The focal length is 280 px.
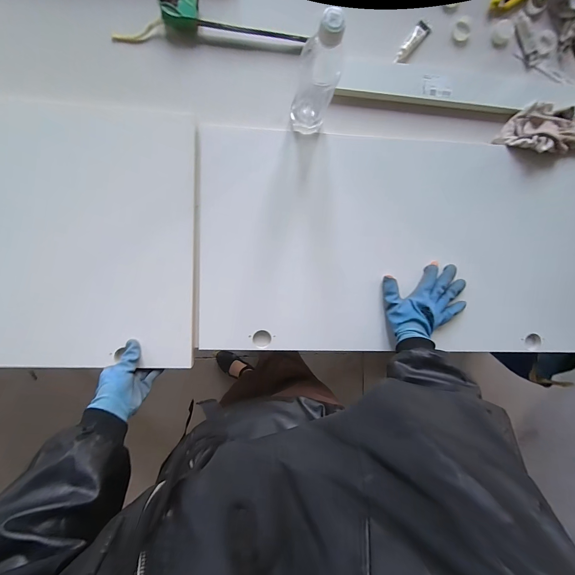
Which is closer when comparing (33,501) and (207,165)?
(33,501)

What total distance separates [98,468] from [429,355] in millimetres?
495

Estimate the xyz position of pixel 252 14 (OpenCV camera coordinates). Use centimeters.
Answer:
(-6.6, -50.8, 52.1)

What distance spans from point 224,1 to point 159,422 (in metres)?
1.341

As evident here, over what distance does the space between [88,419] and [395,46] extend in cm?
83.1

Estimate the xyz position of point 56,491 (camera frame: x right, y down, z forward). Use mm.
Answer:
(-275, 243, 333)

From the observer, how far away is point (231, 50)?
1.765ft

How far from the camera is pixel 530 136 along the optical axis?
54.4 cm

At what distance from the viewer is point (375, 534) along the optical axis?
6.65 inches

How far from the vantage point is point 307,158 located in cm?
52.8

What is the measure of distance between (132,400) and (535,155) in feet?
2.868

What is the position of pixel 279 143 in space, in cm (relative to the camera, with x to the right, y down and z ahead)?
(-1.4, -26.6, 51.7)

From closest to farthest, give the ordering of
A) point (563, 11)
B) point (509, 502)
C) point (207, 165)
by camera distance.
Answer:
point (509, 502) < point (207, 165) < point (563, 11)

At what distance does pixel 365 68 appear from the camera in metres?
0.538

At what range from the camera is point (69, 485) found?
0.341 meters

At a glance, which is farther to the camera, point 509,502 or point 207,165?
point 207,165

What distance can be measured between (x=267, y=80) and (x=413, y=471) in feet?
2.212

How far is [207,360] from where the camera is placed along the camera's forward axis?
1.315 metres

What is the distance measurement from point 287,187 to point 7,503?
57.7 centimetres

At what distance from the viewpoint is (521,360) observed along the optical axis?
2.563 feet

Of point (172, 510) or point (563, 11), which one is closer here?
point (172, 510)

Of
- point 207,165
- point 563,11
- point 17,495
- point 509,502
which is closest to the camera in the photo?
point 509,502

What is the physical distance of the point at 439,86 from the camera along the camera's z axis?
1.782ft
